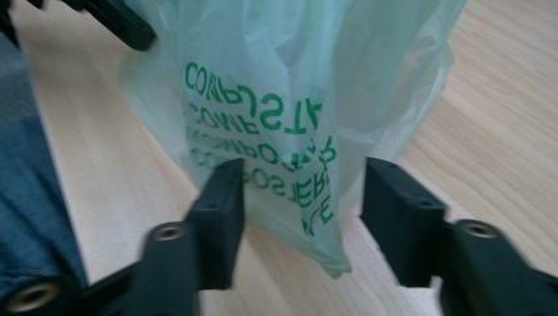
[request] Can you estimate how far the spot at (557, 203) is from the bag at (309, 198)? Report lengths in centimeters.
[reply] 21.2 centimetres
[request] farther from camera: the spot at (141, 148) than the bag at (309, 198)?
[reply] yes
[request] Which sits further from the lens, the spot at (466, 159) or the spot at (13, 134)?
[reply] the spot at (13, 134)
[request] What's the distance from my viewpoint to the spot at (283, 302)? Report lengths in centimeters.
[reply] 15.1 centimetres
[request] Work out how much farther the spot at (557, 203) lies from the camera than the spot at (375, 298) does. Report lengths in centimeters.
[reply] 4.3 centimetres
[request] At what distance from the camera does the spot at (427, 223) appear? Report lengths in centimeters.
[reply] 7.2 centimetres
[request] Estimate the true distance between the spot at (141, 148) and the spot at (283, 302). Report lengths in centimeters.
[reply] 13.9 centimetres
